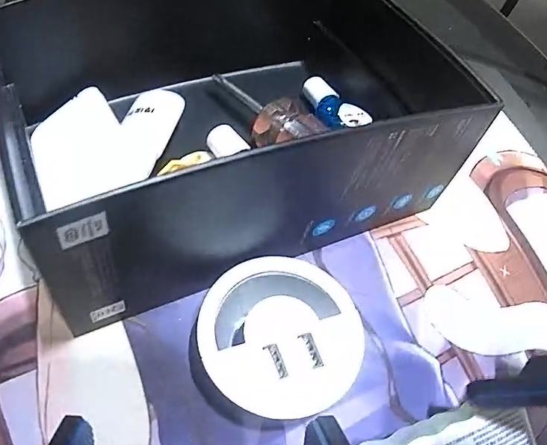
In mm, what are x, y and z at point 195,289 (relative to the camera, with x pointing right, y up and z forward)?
(-29, -25, 169)

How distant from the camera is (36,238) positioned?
0.327 ft

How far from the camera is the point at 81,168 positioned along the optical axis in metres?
0.17

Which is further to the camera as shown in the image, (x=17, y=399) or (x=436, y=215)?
(x=436, y=215)

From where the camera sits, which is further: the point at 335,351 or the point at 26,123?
the point at 26,123

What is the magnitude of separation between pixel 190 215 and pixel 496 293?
15.7 centimetres

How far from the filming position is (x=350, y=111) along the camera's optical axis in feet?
0.72

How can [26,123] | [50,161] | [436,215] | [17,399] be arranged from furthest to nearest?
1. [436,215]
2. [26,123]
3. [50,161]
4. [17,399]

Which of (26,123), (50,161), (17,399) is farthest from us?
(26,123)

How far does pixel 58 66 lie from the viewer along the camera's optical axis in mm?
187

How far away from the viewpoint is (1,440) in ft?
0.41

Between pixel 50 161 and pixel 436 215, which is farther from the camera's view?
pixel 436 215

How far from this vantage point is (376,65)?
0.22 meters

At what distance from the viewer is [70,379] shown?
143 mm

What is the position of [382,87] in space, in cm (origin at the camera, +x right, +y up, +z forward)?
(5.5, 6.8, 21.9)

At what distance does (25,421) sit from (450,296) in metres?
0.18

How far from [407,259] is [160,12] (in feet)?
0.52

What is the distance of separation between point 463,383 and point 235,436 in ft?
0.33

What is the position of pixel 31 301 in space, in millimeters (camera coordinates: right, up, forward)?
(-92, -28, 157)

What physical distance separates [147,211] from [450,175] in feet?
0.46

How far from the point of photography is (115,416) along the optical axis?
0.459 feet

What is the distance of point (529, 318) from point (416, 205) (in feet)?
0.27

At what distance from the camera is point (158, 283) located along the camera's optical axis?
0.15 metres
